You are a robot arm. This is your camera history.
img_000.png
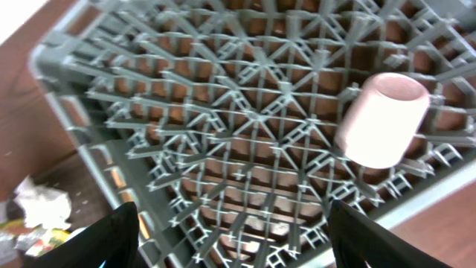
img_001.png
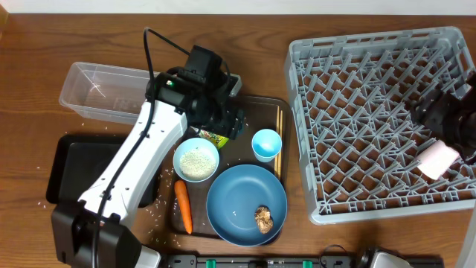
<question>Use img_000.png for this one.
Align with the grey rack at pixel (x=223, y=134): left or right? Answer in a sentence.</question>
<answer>The side of the gripper that the grey rack at pixel (x=223, y=134) is on is the left.</answer>
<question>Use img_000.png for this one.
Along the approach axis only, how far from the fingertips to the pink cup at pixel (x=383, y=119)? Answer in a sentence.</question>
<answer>The approach depth from the fingertips to the pink cup at pixel (x=383, y=119) is about 6.1 in.</answer>
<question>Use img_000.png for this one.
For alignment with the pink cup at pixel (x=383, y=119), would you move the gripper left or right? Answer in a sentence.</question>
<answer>With respect to the fingers, the pink cup at pixel (x=383, y=119) is located on the right.</answer>
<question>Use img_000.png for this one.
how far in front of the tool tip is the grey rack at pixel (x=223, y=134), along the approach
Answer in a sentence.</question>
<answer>Depth-wise, along the approach, the grey rack at pixel (x=223, y=134) lies in front of the fingers by 10.3 in.</answer>
